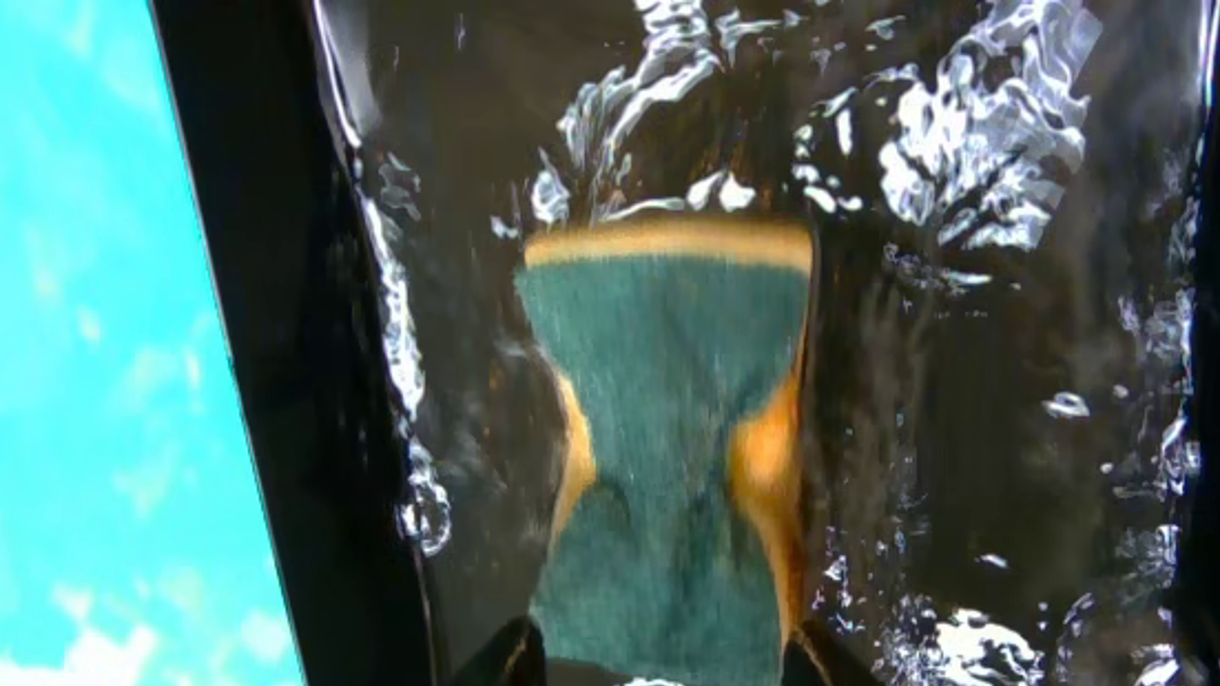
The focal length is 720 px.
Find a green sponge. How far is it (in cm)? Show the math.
Position in the image: (663, 299)
Edges: (648, 676), (666, 221)
Size in the image = √((666 - 648)² + (676 - 221)²) = 455 px
Actual size ≈ 8.5 cm
Distance from the camera = focal length × actual size / size in the image = 720 × 8.5 / 455 = 13.5 cm
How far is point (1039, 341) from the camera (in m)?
0.143
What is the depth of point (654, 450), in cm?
12.8
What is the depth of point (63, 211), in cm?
16.9
